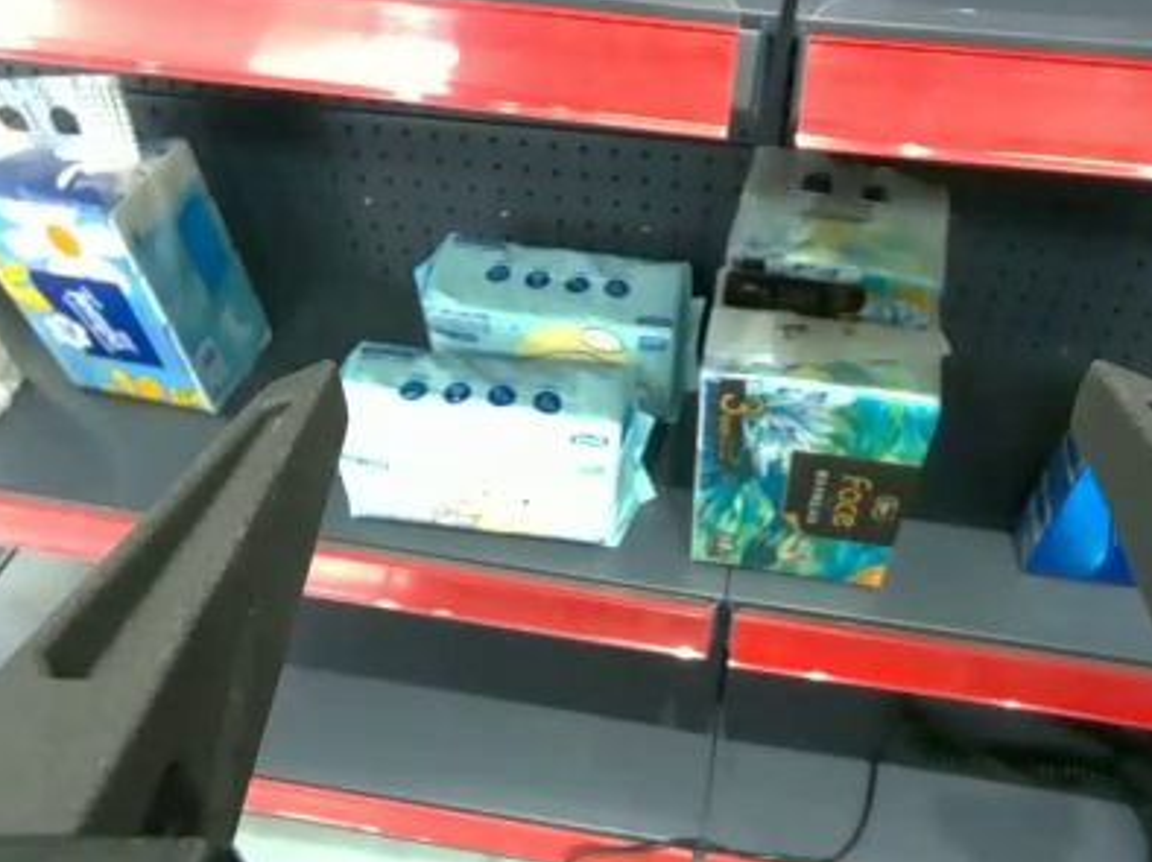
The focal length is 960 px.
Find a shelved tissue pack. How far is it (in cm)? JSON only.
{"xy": [492, 445], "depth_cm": 61.6}
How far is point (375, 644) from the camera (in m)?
1.026
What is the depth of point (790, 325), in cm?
53.8
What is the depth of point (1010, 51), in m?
0.334
